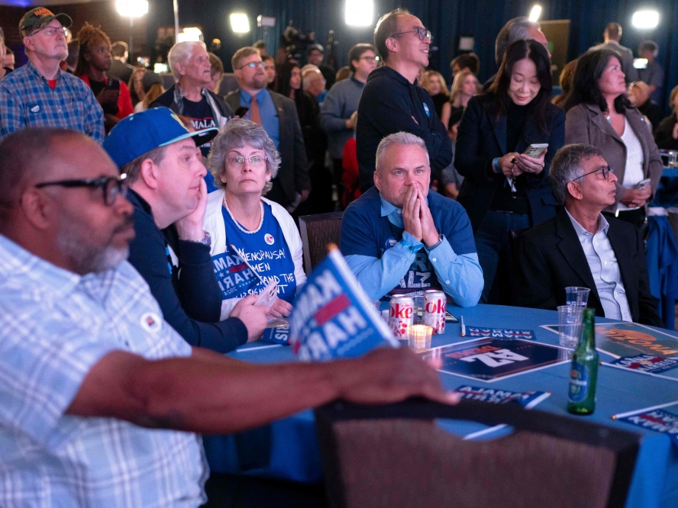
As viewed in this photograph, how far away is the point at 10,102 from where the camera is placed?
12.4ft

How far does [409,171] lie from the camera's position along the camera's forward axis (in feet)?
8.81

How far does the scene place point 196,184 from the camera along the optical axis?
81.6 inches

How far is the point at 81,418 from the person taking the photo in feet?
3.87

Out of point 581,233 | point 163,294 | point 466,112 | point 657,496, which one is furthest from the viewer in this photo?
point 466,112

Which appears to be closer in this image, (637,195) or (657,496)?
(657,496)

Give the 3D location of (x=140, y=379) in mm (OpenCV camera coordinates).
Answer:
(-294, 187, 1009)

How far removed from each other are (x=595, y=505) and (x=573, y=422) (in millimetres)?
126

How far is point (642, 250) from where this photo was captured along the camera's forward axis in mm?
3007

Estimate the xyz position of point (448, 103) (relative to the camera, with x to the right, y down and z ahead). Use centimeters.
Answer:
(108, -149, 680)

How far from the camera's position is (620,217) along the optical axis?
421 centimetres

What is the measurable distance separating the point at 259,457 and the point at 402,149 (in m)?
1.48

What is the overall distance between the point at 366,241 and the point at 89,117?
7.61 feet

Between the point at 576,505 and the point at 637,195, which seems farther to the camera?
the point at 637,195

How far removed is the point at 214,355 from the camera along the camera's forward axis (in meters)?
1.62

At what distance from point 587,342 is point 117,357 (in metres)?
1.02

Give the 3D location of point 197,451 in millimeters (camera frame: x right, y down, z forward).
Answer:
(-293, 410, 1409)

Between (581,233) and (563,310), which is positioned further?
(581,233)

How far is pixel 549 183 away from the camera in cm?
347

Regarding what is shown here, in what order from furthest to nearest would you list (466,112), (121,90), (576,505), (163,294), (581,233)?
(121,90), (466,112), (581,233), (163,294), (576,505)

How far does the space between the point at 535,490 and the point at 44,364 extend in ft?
2.49

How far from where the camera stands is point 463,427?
1.42m

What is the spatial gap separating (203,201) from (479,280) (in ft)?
3.39
